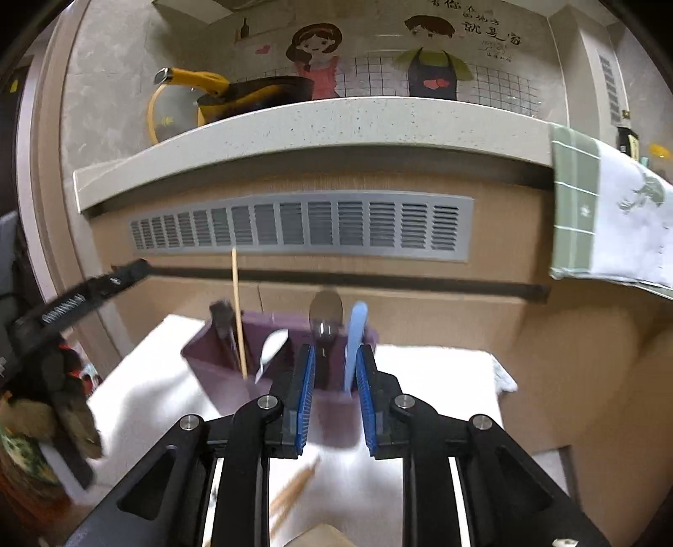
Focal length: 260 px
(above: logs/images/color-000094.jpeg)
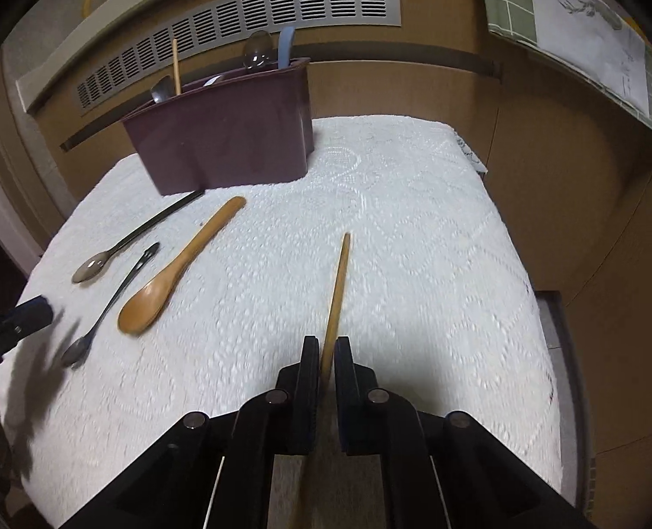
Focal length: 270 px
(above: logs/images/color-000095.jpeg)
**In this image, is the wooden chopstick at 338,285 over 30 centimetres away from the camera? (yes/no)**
no

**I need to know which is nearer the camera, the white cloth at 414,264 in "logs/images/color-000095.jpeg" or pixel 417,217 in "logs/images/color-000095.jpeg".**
white cloth at 414,264 in "logs/images/color-000095.jpeg"

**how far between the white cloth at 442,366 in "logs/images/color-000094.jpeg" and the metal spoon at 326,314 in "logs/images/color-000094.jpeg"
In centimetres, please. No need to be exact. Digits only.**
20

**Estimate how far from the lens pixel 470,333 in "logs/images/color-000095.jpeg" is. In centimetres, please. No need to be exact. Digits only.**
12

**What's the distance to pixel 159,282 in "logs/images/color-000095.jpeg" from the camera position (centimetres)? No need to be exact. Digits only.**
16

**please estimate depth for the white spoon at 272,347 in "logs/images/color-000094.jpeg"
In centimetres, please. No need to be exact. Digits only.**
24

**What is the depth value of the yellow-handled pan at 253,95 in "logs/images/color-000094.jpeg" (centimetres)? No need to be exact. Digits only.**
42

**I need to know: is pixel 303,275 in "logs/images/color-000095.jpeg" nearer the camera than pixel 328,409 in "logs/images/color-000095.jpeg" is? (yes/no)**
no

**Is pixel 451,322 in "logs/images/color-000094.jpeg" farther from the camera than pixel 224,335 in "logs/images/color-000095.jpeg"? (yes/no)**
yes

